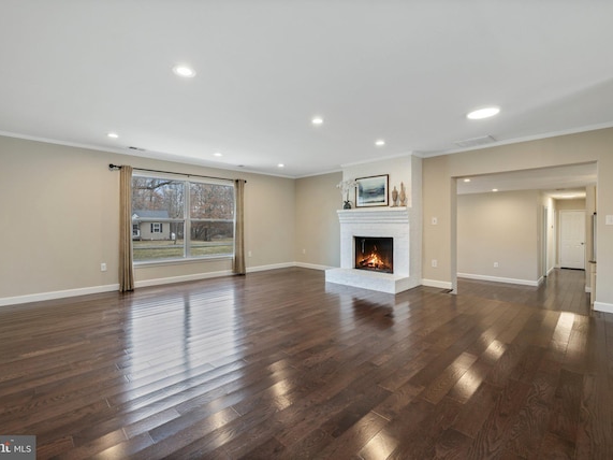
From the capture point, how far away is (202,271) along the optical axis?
6408mm

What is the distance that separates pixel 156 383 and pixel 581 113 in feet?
17.0

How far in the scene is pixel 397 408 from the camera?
185cm

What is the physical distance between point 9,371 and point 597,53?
5.23m

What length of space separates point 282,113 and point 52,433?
330 cm

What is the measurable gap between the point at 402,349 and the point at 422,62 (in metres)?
2.50

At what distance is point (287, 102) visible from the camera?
3.12 meters

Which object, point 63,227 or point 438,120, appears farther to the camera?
point 63,227

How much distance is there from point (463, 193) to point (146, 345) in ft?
27.4

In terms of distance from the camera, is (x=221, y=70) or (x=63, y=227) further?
(x=63, y=227)

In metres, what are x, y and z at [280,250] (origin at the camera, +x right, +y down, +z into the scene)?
(-0.71, 0.57, 7.91)

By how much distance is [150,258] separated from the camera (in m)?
5.74

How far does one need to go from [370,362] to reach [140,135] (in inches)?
172

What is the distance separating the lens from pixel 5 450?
153cm

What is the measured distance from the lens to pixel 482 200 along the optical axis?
7.90 m

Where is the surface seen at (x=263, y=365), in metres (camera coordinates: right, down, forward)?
(-0.36, 1.14, 2.42)

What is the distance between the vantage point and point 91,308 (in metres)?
4.04

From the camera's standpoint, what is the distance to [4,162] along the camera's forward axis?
418cm

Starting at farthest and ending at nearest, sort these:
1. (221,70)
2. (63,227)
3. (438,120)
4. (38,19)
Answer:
(63,227), (438,120), (221,70), (38,19)

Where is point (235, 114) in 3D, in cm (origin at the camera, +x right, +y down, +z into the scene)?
(-85, -138, 346)

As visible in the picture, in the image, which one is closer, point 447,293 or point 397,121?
point 397,121

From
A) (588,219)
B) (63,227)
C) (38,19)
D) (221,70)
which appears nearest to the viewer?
(38,19)

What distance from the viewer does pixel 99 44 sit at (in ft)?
6.86
